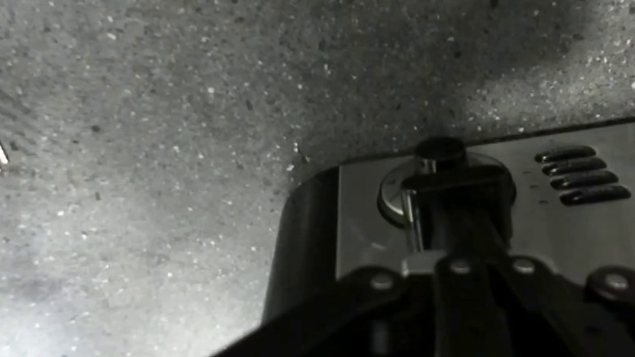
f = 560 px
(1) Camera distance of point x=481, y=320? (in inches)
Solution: 3.9 inches
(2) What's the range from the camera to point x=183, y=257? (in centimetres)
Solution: 27.9 centimetres
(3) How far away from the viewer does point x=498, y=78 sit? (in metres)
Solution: 0.228 metres
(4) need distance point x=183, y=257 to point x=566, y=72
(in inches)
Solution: 7.7 inches
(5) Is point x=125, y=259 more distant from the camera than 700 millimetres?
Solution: no
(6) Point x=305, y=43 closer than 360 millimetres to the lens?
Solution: yes
